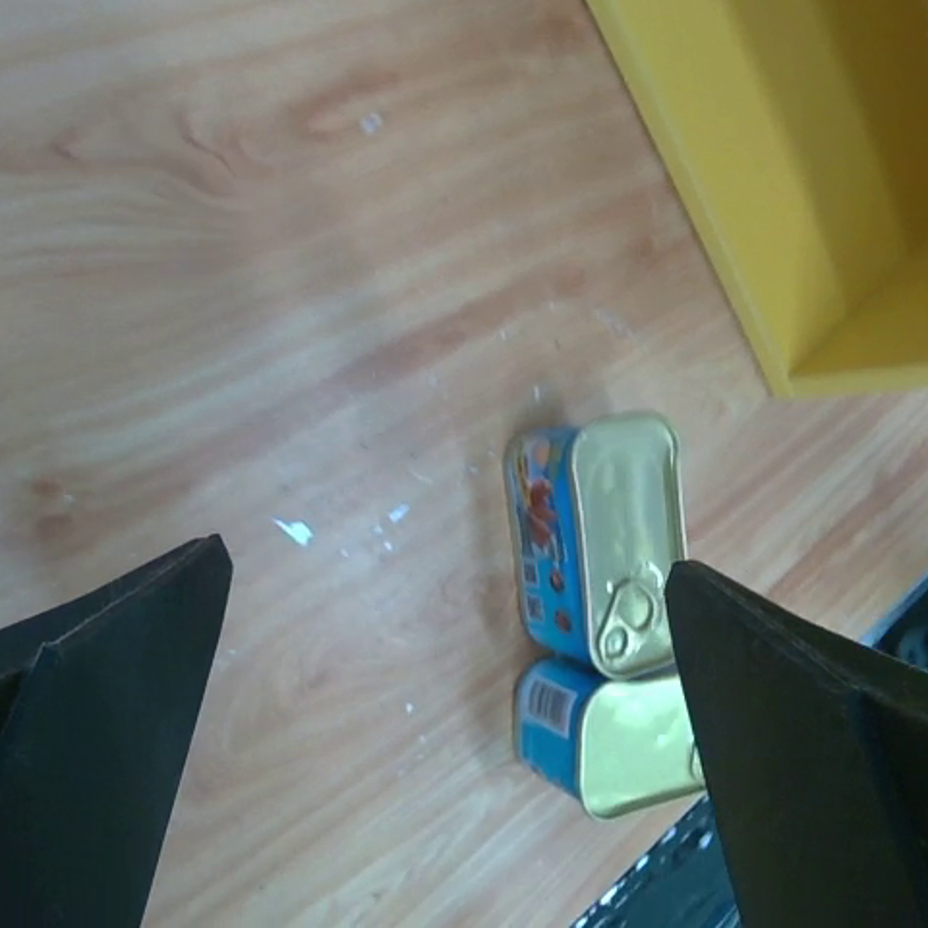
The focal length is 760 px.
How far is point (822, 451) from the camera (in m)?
0.42
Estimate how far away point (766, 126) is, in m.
0.38
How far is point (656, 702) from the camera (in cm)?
29.9
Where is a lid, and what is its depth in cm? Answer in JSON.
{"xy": [623, 459], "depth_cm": 29.1}
